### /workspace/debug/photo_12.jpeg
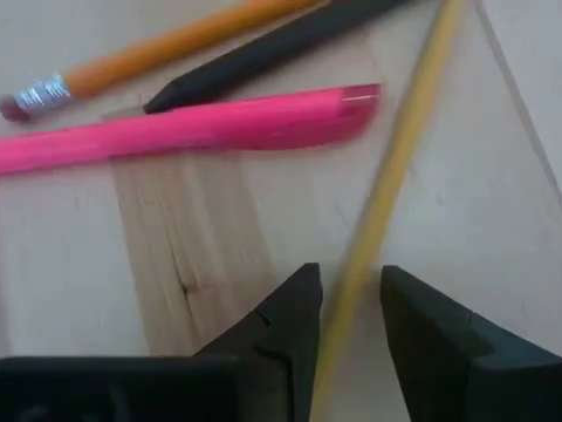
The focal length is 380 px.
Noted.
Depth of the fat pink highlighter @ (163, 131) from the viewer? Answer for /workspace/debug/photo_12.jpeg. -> I'd say 107 mm.
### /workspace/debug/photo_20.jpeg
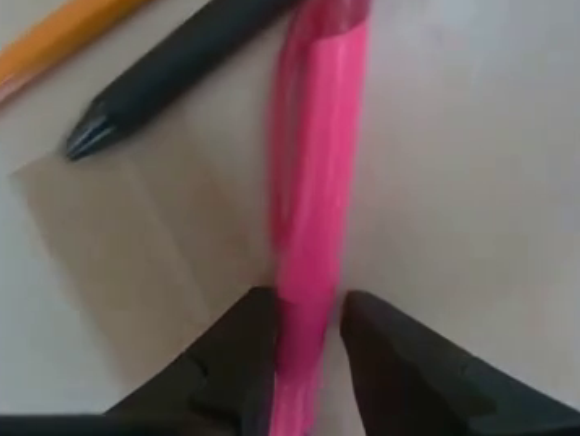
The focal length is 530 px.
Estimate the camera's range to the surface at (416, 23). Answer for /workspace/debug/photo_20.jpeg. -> The camera is 96 mm from the surface at (416, 23).
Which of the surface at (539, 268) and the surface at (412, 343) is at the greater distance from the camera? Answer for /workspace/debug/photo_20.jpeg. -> The farther one is the surface at (539, 268).
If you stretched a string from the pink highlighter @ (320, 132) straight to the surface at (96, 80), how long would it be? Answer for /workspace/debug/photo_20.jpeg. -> About 40 mm.
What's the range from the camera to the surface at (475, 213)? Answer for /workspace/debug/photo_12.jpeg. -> Roughly 108 mm from the viewpoint.
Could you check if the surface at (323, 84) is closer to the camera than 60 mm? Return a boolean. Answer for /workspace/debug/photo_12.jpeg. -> false
